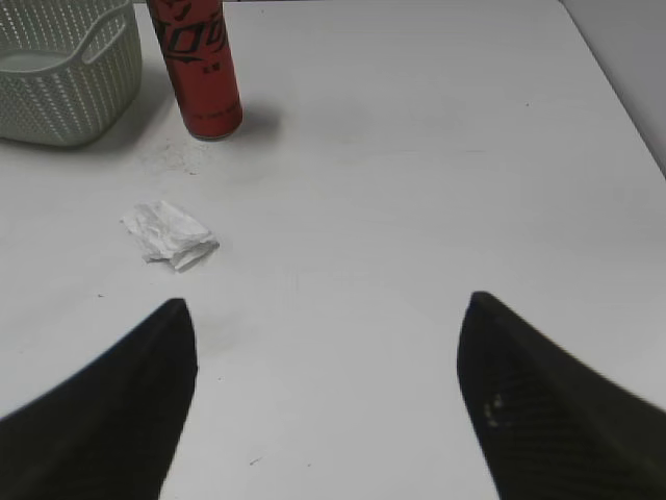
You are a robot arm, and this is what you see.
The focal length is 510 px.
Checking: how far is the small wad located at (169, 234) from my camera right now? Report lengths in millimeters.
379

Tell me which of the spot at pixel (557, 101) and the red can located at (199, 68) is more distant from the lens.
spot at pixel (557, 101)

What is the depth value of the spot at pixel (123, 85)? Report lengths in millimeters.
447

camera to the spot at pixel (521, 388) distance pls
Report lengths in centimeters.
8.9

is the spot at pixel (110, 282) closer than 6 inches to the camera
No

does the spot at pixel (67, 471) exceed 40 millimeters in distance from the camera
Yes

